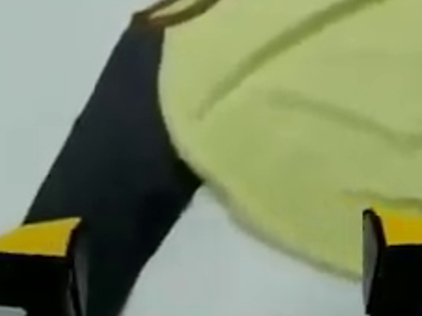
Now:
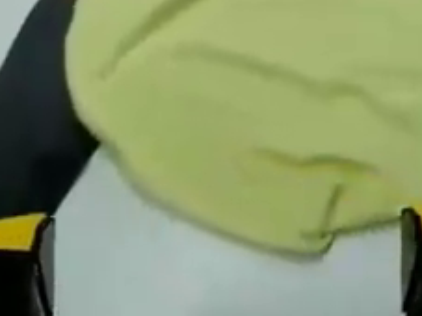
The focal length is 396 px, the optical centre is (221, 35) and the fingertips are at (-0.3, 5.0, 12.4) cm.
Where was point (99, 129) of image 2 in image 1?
[202, 168]
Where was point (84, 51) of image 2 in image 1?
[178, 90]
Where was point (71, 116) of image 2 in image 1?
[171, 154]
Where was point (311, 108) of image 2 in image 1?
[394, 158]
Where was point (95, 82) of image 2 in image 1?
[193, 122]
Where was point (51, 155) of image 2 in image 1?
[156, 191]
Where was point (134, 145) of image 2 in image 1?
[236, 186]
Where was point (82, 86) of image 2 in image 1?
[181, 125]
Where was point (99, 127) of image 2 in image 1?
[202, 167]
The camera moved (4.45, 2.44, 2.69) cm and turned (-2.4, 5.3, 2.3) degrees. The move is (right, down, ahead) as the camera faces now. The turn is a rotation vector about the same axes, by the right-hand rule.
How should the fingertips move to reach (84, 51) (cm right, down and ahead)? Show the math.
In image 1: (178, 90)
Lens distortion: too large to triangulate
Estimated depth ≈ 30.8 cm
Right of the camera ≈ -11.1 cm
Down from the camera ≈ 1.3 cm
Offset = (right, down, depth) - fingertips = (-11.1, 1.3, 30.8) - (-0.3, 5.0, 12.4) = (-10.8, -3.7, 18.4) cm
Between the fingers? no
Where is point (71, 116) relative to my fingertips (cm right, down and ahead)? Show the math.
In image 1: (171, 154)
Lens distortion: too large to triangulate
Estimated depth ≈ 26.2 cm
Right of the camera ≈ -10.6 cm
Down from the camera ≈ 5.7 cm
Offset = (right, down, depth) - fingertips = (-10.6, 5.7, 26.2) - (-0.3, 5.0, 12.4) = (-10.3, 0.7, 13.8) cm
Between the fingers? no
